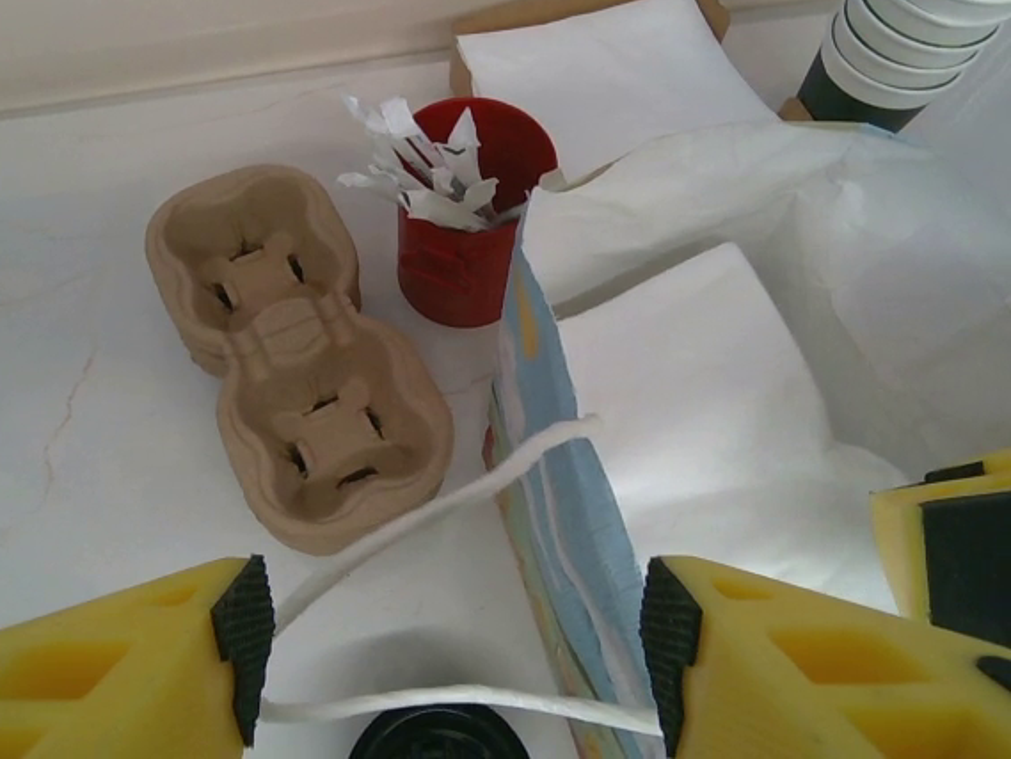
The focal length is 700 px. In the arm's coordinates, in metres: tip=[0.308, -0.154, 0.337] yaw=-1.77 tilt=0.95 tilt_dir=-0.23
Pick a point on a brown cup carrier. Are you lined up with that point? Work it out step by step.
Brown cup carrier: pixel (333, 416)
Where the gripper would land if it went straight down: (427, 681)
Error right in the picture: about -0.054 m
Error up in the picture: about 0.129 m
Picture right, in the arm's axes = (cos(yaw), sin(yaw)) = (cos(-1.77), sin(-1.77)) = (-0.198, -0.980)
Picture up, in the arm's axes = (-sin(yaw), cos(yaw)) = (0.980, -0.198)
Move = error right * picture right + error up * picture up = -0.054 * (-0.198, -0.980) + 0.129 * (0.980, -0.198) = (0.137, 0.027) m
Target = tip + move = (0.308, -0.154) + (0.137, 0.027) = (0.445, -0.127) m
Length of the move = sqrt(0.137^2 + 0.027^2) = 0.140 m
Lined up (within 0.02 m)? 0.140 >= 0.02, so no
